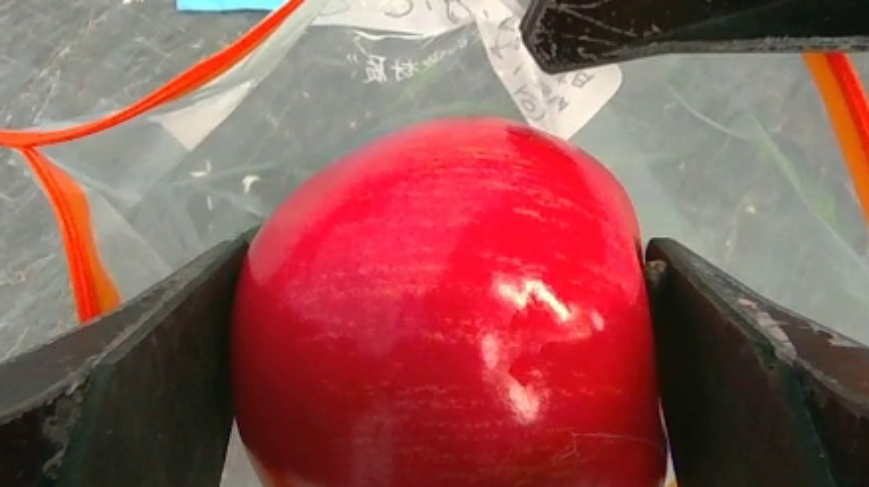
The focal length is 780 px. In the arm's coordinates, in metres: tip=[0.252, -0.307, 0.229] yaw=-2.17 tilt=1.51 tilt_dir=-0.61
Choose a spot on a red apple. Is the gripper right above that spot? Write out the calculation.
Red apple: at (444, 337)
Spot straight below the gripper: (447, 256)
Gap right in the image ≈ -0.006 m
Gap up in the image ≈ -0.032 m
Image right, in the arm's axes = (cos(yaw), sin(yaw)) = (cos(-2.17), sin(-2.17)) = (-0.564, -0.826)
Image up, in the arm's axes = (-sin(yaw), cos(yaw)) = (0.826, -0.564)
Move = gap right × image right + gap up × image up = -0.006 × (-0.564, -0.826) + (-0.032) × (0.826, -0.564) = (-0.023, 0.023) m
Target = tip + move = (0.252, -0.307) + (-0.023, 0.023) = (0.229, -0.284) m
Length of the move = √((-0.023)² + 0.023²) = 0.033 m
Lined up (within 0.02 m)? 0.033 ≥ 0.02, so no
